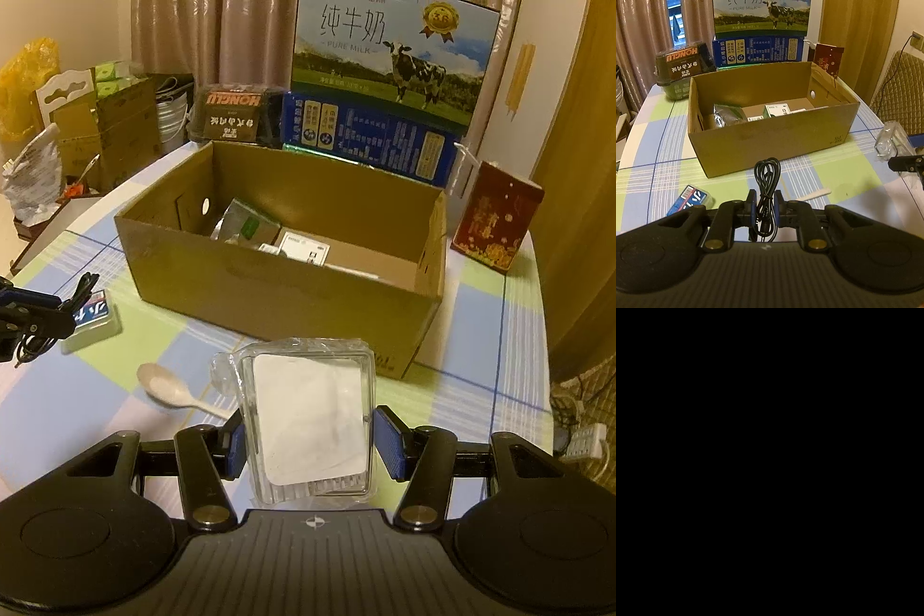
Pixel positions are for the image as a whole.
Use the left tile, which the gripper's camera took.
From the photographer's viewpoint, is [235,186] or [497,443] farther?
[235,186]

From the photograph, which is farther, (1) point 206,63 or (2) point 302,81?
(1) point 206,63

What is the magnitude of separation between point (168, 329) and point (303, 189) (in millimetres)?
264

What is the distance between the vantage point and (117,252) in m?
0.488

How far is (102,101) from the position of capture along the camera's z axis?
0.940 metres

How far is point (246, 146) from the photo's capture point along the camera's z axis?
0.459 m

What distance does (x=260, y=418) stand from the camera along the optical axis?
12.7 cm

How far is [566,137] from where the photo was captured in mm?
491

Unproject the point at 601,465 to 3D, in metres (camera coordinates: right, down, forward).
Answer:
(0.583, 0.301, 0.467)

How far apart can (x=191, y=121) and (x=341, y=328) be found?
19.88 inches

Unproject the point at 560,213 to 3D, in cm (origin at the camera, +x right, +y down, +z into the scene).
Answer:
(53.4, -21.1, 59.8)

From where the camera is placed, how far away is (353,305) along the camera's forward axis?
0.315m

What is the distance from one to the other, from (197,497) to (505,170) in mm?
522

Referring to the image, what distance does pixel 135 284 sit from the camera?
1.327 ft

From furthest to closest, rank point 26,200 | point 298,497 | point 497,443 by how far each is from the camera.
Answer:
1. point 26,200
2. point 298,497
3. point 497,443

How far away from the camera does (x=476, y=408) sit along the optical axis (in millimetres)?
358

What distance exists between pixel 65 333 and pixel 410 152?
0.491 meters

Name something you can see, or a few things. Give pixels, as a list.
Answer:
- clear plastic case (308, 418)
